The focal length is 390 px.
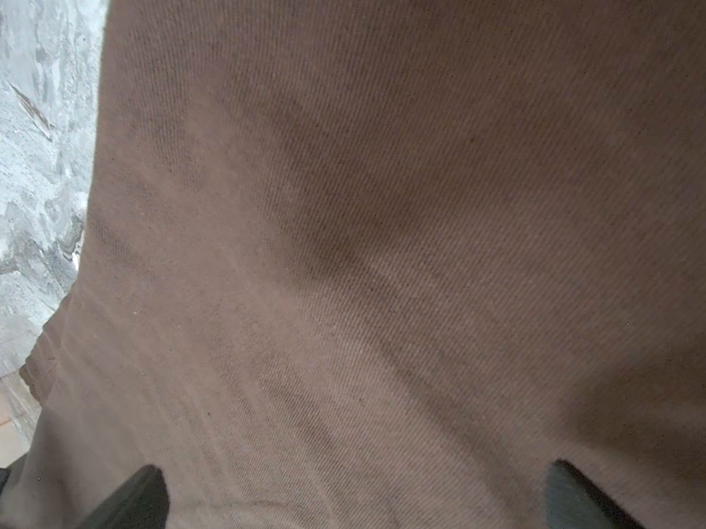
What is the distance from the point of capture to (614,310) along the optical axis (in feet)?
0.300

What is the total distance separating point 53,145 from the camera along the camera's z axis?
0.800 ft

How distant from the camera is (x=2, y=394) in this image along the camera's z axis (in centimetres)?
56.1

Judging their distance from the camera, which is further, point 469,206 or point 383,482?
point 383,482

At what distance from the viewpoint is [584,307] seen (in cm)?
9.5

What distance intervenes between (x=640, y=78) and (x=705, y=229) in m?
0.031

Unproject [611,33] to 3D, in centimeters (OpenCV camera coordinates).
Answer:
(5.1, -4.3, 7.8)

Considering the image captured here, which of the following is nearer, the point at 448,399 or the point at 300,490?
the point at 448,399

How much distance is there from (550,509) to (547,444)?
20 millimetres

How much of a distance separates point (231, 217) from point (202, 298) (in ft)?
0.143

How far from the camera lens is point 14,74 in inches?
9.68

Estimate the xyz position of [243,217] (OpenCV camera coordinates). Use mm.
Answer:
(-36, -14, 126)

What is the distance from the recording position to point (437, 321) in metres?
0.115

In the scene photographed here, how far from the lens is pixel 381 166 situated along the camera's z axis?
10.5cm

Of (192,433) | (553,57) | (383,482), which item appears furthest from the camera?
(192,433)

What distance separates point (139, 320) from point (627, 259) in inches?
8.02

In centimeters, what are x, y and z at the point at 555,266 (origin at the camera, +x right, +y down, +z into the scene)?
(5.0, 0.0, 9.6)

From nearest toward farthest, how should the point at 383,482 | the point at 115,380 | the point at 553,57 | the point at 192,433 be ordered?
the point at 553,57 < the point at 383,482 < the point at 192,433 < the point at 115,380

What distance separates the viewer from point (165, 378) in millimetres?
201

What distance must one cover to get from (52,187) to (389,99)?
266 millimetres

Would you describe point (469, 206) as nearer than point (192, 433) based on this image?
Yes

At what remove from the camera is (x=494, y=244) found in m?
0.102

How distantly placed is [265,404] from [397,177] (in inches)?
4.13
